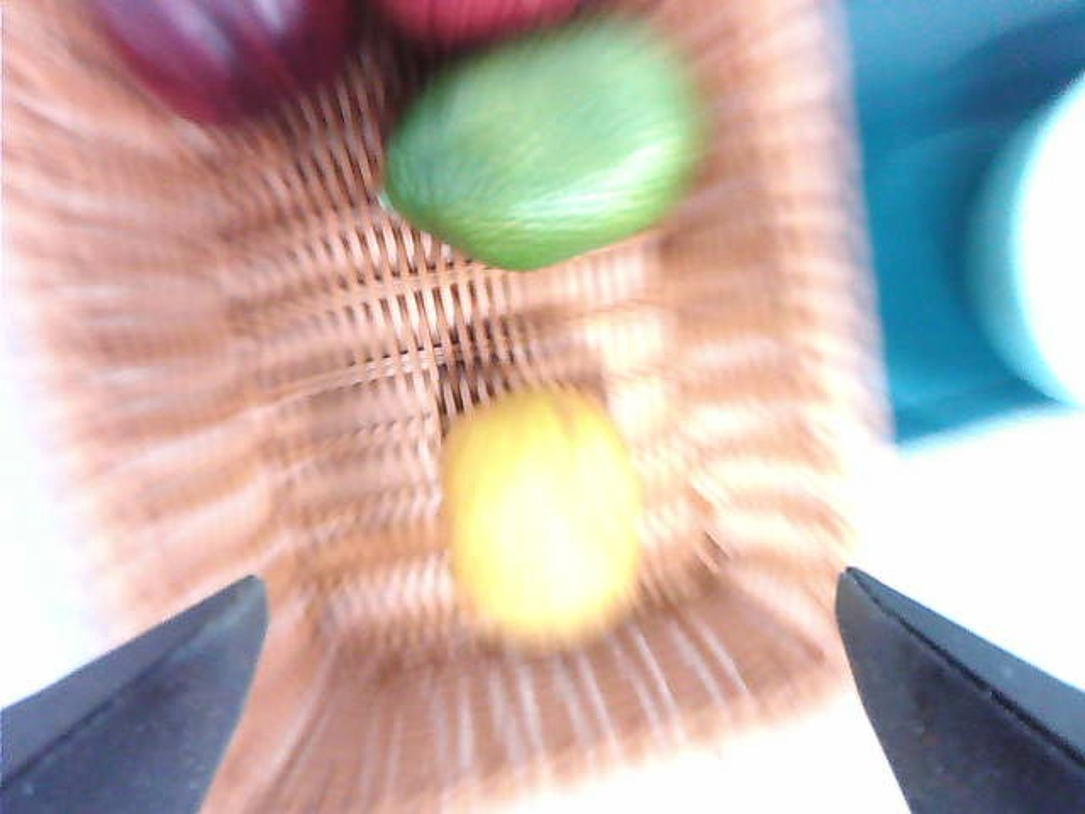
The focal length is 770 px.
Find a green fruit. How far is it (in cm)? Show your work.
Position in the image: (551, 144)
Opposite edges: (391, 202), (696, 94)
Size in pixels = sqrt((696 - 391)^2 + (202 - 94)^2) = 324 px
True size ≈ 9.3 cm
Distance from the camera = focal length * true size / size in pixels = 770 * 9.3 / 324 = 22.1 cm
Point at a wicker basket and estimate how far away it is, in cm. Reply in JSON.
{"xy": [261, 351], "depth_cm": 25.1}
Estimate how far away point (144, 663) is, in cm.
9.3
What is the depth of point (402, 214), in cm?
23.0
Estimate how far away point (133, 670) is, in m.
0.09
